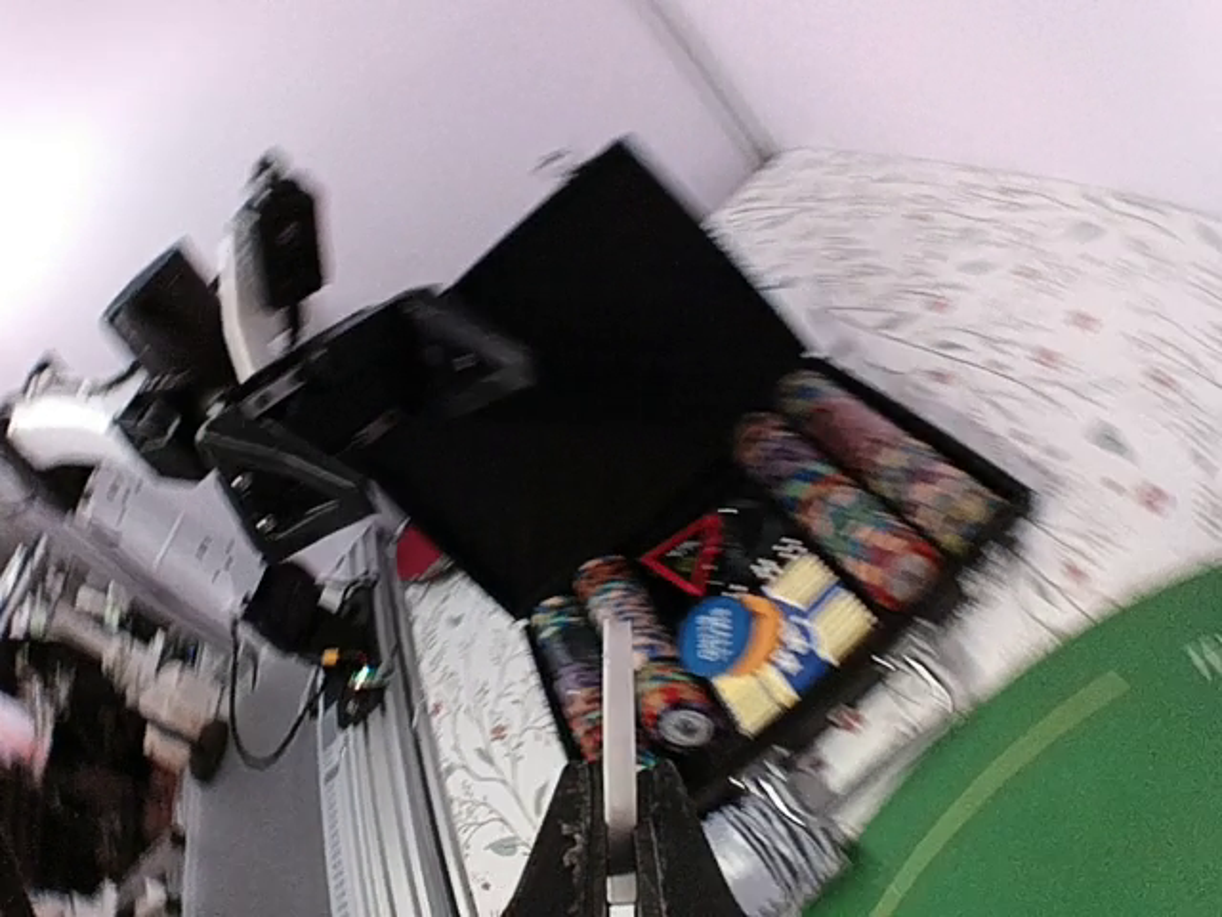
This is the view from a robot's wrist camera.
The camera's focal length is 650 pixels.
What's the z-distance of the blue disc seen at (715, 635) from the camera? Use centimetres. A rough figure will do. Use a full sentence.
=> Measured from the camera, the blue disc seen at (715, 635) is 36 cm away.
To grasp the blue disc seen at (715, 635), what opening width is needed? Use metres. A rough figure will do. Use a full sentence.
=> The estimated width of the blue disc seen at (715, 635) is 0.05 m.
